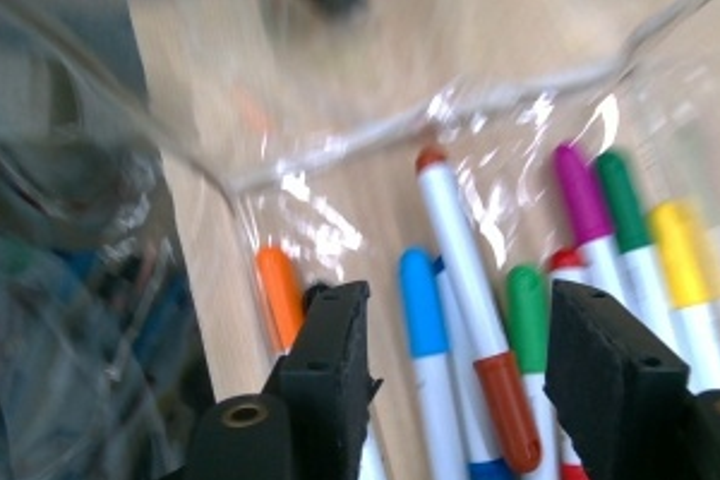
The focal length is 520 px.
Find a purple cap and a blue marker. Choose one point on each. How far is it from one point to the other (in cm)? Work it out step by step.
Purple cap: pixel (579, 181), depth ≈ 22.7 cm
Blue marker: pixel (423, 315), depth ≈ 21.9 cm
Gap in the image plane ≈ 8.9 cm
Depth gap = 22.7 - 21.9 = 0.8 cm
Total distance = sqrt(gap in the image plane^2 + depth gap^2) = sqrt(8.9^2 + 0.8^2) = 8.9 cm
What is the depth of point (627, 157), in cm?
24.3
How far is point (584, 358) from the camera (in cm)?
8.6
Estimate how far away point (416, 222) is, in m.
0.24
